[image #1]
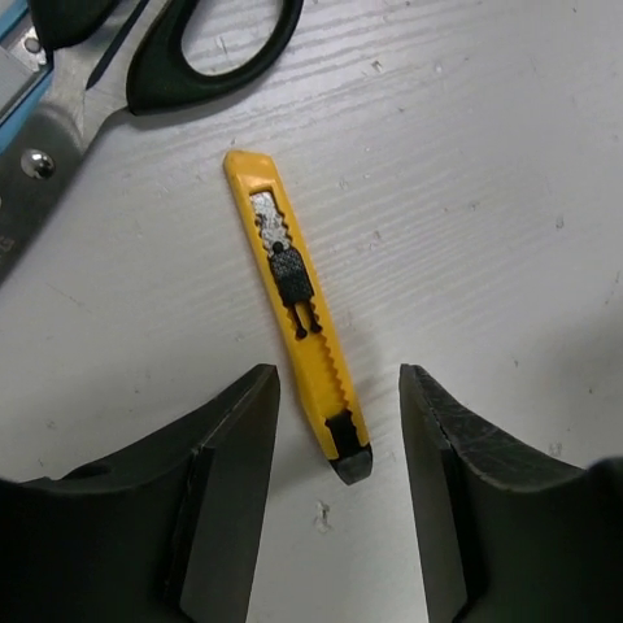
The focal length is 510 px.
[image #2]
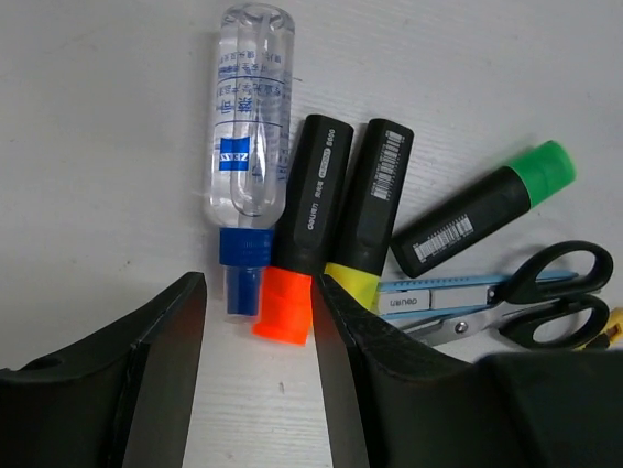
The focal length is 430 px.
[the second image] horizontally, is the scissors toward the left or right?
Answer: Right.
